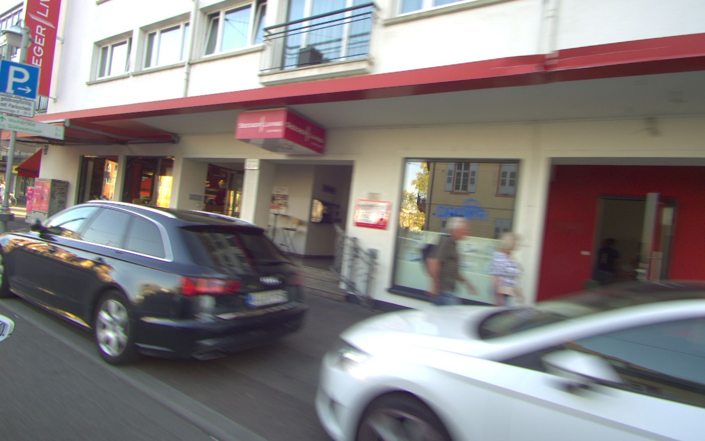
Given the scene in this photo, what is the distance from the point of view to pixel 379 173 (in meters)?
6.85

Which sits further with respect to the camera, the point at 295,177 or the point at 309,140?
the point at 295,177

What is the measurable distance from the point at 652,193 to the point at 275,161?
7.37 metres

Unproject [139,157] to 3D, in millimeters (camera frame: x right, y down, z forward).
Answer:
(-6673, -2186, 11275)

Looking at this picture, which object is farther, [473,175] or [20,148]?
[20,148]

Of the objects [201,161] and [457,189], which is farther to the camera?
[457,189]

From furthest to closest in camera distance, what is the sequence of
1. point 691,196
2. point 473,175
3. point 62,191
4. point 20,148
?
point 20,148, point 62,191, point 473,175, point 691,196

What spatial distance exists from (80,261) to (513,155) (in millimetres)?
5782

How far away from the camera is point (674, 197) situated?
20.4ft

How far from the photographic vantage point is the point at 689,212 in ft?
20.0

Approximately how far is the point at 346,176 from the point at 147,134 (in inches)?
222

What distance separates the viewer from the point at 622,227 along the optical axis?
12.8 metres

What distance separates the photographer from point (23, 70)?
21.8ft

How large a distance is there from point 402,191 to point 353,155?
1.26 metres

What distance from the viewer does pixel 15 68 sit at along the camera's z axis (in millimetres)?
6582

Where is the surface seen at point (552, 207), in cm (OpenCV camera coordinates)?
(390, -43, 711)

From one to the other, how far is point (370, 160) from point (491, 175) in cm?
542

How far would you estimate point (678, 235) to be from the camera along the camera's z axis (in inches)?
243

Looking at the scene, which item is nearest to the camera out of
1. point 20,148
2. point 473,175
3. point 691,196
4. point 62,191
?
point 691,196

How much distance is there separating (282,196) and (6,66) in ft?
20.2

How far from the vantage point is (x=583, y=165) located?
5593 mm

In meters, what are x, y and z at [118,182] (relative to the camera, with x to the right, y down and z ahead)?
(-7.58, -1.49, 11.63)

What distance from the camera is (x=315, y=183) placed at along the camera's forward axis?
10258mm
